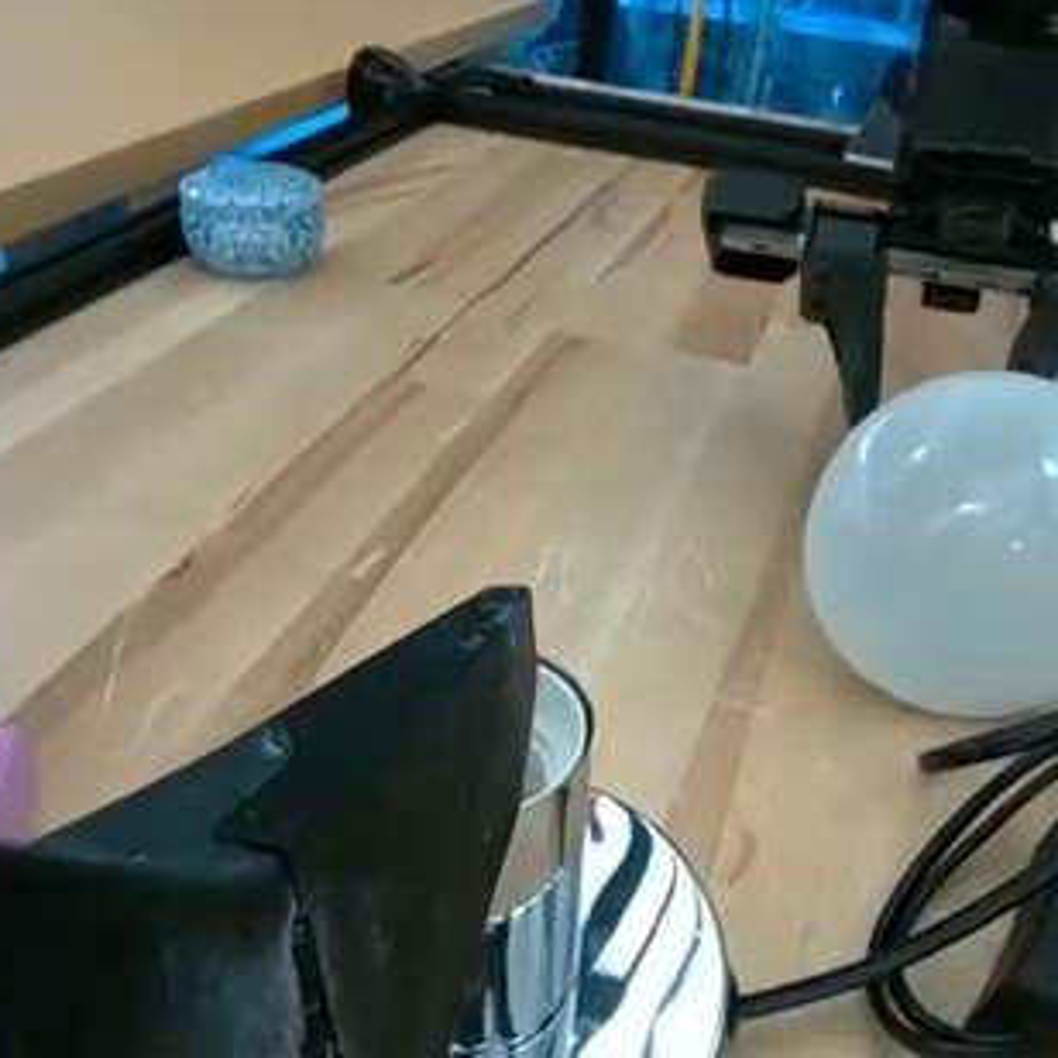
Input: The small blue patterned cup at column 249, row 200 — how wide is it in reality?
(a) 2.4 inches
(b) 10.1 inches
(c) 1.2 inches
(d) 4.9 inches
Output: (a) 2.4 inches
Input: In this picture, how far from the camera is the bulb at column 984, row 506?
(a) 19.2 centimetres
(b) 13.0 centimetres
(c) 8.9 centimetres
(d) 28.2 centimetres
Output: (d) 28.2 centimetres
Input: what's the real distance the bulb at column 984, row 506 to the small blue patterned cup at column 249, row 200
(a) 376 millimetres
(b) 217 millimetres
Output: (a) 376 millimetres
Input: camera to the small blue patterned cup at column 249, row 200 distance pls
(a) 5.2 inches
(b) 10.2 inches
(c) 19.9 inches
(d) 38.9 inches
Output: (c) 19.9 inches
